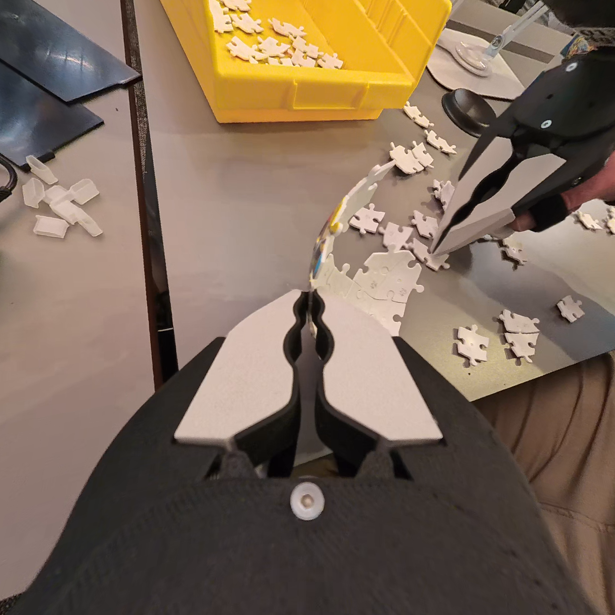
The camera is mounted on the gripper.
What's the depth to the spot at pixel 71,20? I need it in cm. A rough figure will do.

~26 centimetres

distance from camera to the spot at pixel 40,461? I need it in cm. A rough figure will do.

~14 centimetres

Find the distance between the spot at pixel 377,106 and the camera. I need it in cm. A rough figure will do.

~28 centimetres

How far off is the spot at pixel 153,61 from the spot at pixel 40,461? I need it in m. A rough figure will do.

~0.32 metres

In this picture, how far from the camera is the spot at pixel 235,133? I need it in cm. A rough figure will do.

~25 centimetres

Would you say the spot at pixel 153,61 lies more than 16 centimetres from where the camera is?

yes

